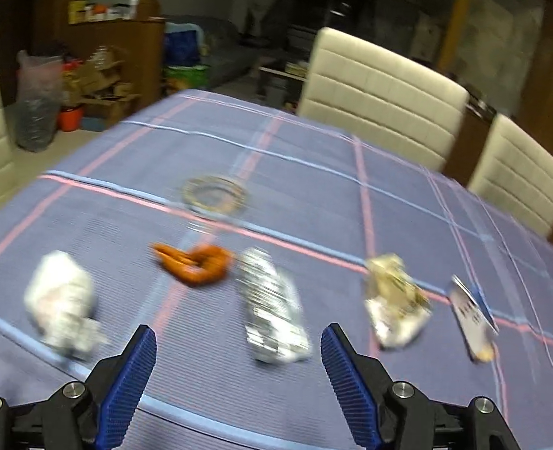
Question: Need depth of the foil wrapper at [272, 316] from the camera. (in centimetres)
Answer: ~17.6 cm

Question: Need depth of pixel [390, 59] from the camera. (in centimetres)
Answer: ~60.0 cm

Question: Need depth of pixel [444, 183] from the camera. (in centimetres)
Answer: ~53.0 cm

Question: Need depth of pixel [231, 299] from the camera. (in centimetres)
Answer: ~20.3 cm

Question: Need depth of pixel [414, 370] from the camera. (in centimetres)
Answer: ~19.4 cm

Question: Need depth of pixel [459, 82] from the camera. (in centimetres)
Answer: ~191.5 cm

